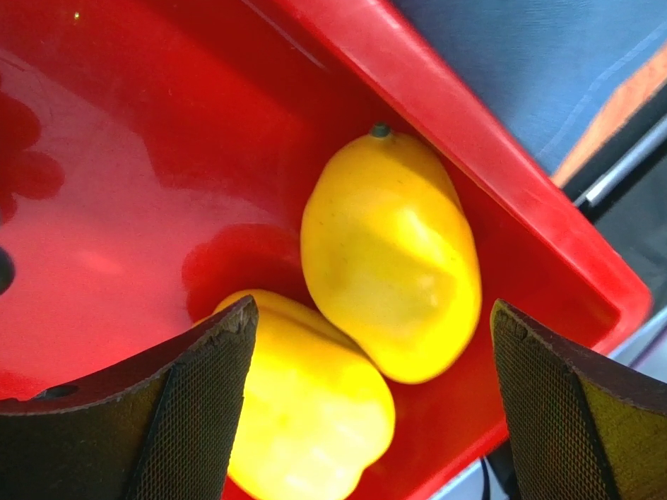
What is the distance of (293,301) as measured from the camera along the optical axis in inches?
7.78

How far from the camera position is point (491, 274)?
0.609 feet

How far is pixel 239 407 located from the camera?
0.433ft

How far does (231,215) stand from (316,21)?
0.350 ft

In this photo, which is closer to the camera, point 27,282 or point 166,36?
point 166,36

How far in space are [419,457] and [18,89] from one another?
0.666 ft

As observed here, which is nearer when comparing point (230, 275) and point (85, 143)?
point (85, 143)

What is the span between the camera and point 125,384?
84mm

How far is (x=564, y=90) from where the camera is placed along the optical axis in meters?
0.126

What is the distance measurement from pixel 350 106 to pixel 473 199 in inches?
2.24

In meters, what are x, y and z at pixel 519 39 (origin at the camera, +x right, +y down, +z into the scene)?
(0.043, -0.049, 0.103)

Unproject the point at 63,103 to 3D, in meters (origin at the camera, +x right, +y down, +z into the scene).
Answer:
(-0.082, -0.045, 0.148)

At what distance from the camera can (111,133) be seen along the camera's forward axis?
156 millimetres

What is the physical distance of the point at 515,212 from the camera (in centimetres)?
11.9

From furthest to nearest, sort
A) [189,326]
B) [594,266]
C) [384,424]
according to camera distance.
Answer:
[189,326] > [384,424] > [594,266]

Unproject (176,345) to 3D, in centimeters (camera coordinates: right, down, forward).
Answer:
(-3.5, 2.2, 10.7)

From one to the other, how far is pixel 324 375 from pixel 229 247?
65mm

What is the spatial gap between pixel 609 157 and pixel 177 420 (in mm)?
228

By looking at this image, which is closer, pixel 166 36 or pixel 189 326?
pixel 166 36

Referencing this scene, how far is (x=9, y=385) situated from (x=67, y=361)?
0.084 feet

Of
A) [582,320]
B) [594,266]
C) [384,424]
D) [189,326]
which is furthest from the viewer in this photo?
[189,326]

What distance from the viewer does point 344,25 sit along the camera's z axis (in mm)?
88

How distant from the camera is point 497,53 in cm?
10.6
